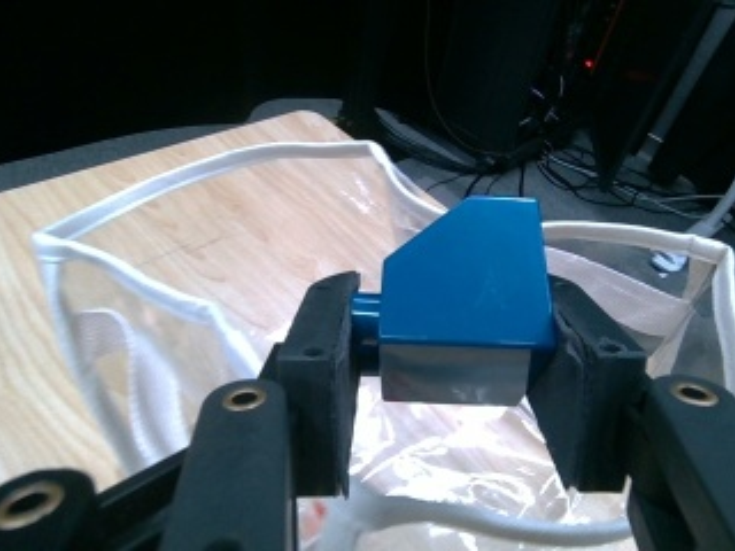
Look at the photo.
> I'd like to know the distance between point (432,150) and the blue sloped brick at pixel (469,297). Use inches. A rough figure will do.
67 inches.
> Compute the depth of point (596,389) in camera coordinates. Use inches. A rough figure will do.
3 inches.
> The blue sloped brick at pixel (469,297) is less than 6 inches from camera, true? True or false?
True.
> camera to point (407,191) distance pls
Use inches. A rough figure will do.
9 inches.
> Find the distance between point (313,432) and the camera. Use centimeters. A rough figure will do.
7 centimeters.
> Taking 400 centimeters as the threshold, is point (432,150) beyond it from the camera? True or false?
False.
